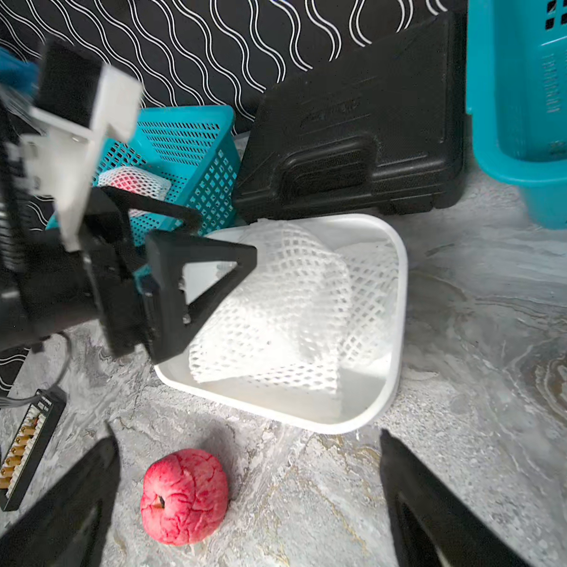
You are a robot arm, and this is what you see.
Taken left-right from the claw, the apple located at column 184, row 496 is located 2 in to the left.
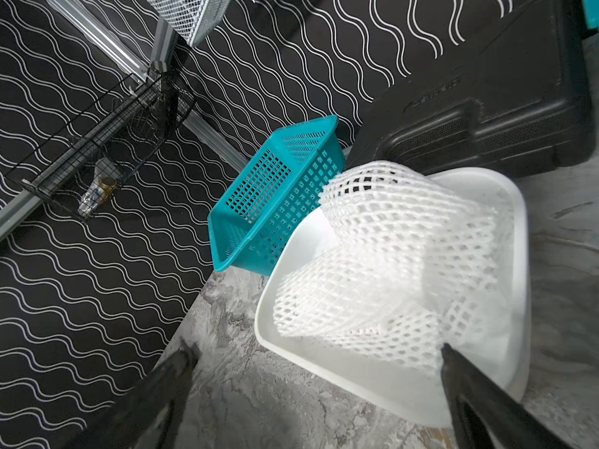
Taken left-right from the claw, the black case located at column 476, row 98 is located 6 in to the right.
